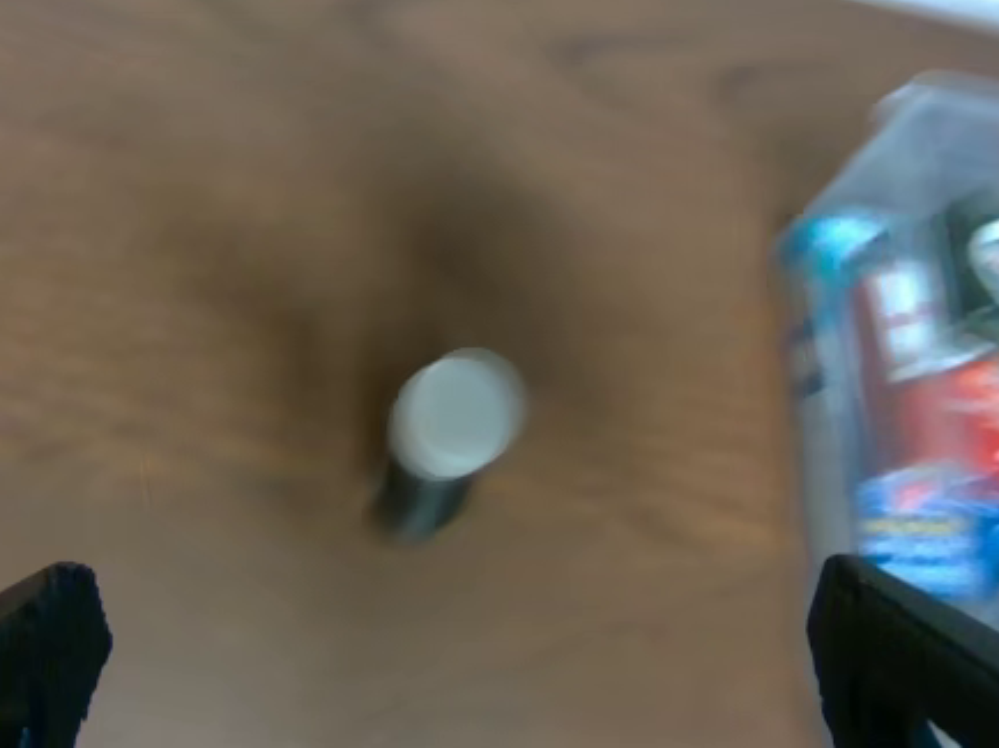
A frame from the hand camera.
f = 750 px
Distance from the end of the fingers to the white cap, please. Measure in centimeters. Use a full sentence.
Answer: The Euclidean distance from the gripper fingertips to the white cap is 10.8 centimetres.
